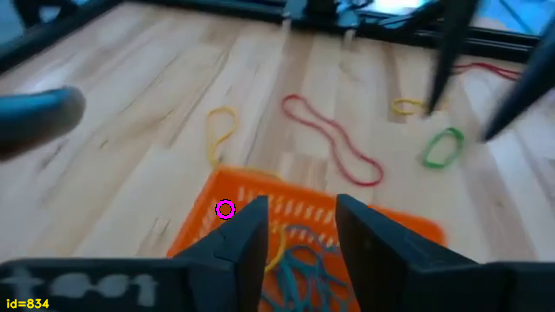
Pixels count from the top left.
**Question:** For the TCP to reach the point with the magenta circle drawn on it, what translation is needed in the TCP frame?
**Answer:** left: 5.0 centimeters, down: 5.0 centimeters, forward: 8.6 centimeters

